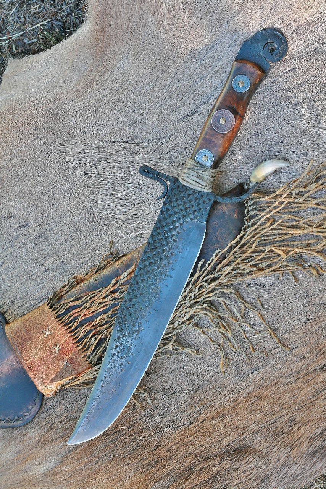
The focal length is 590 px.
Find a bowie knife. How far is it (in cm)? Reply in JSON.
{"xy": [173, 243], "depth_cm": 49.7}
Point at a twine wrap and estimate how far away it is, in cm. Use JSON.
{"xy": [198, 176], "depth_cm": 49.2}
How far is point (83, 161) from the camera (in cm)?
54.6
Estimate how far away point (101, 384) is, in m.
0.51
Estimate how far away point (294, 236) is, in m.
0.51
